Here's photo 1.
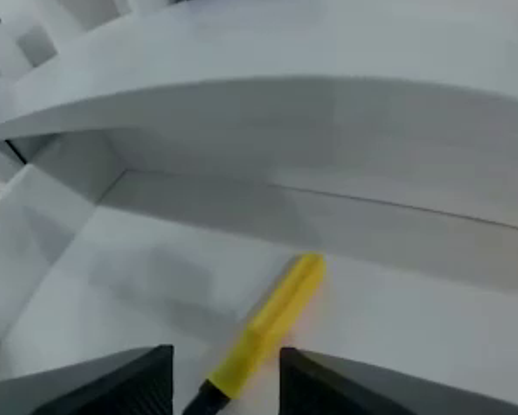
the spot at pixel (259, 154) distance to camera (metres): 0.198
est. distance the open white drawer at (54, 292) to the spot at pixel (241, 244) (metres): 0.169
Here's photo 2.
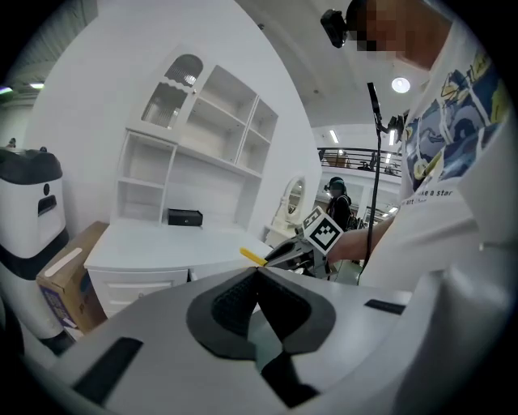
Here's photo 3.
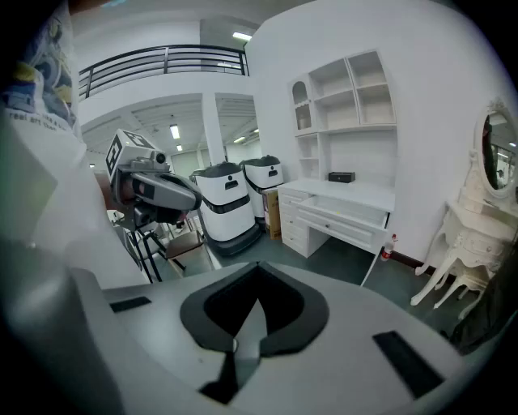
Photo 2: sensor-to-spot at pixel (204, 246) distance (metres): 0.613
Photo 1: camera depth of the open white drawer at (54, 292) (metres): 0.177
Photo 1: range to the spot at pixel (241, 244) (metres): 0.187
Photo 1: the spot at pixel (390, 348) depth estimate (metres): 0.126
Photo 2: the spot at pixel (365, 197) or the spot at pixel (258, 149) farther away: spot at pixel (365, 197)
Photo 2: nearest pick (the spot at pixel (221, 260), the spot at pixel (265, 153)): spot at pixel (221, 260)
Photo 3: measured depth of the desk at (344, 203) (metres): 0.736
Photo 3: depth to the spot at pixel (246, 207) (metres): 1.422
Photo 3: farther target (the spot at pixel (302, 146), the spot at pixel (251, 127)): spot at pixel (251, 127)
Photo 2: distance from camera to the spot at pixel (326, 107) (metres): 3.309
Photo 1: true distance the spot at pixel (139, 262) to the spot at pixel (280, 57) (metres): 0.175
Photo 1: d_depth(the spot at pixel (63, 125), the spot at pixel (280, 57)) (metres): 0.034
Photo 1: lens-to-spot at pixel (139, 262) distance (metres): 0.189
